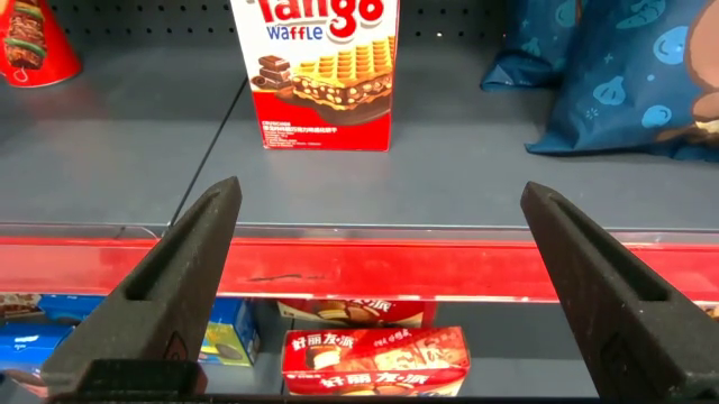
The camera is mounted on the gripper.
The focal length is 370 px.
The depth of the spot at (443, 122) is 0.320 m.
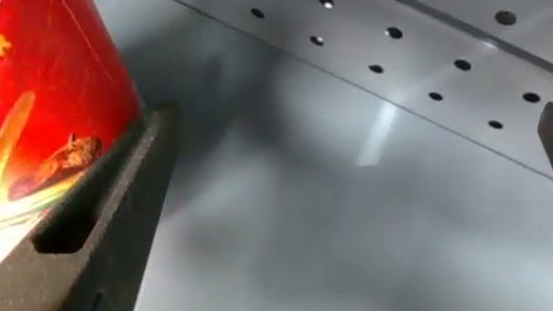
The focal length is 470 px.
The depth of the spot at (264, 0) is 0.183 m.
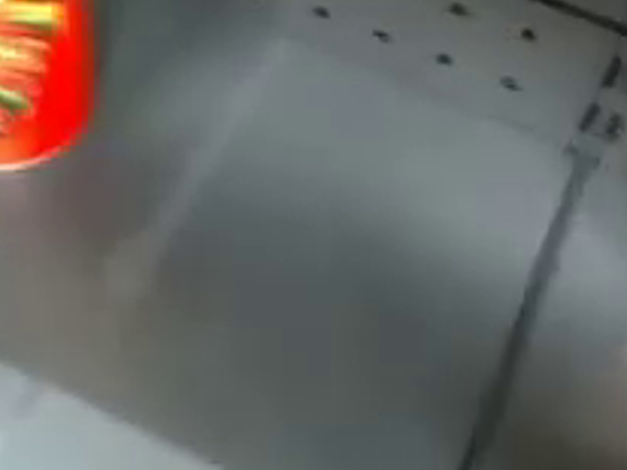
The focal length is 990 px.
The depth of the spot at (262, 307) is 0.342 m.
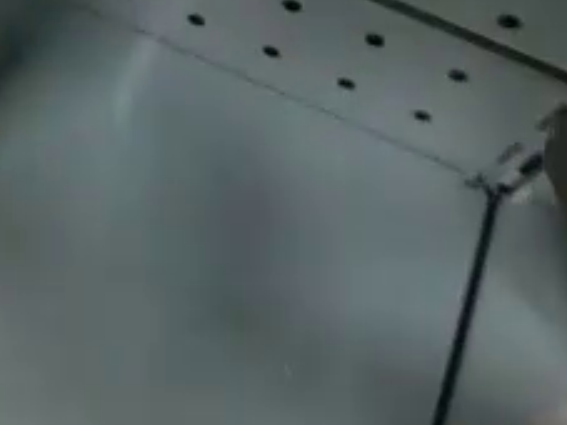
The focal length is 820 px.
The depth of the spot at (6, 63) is 0.264 m.
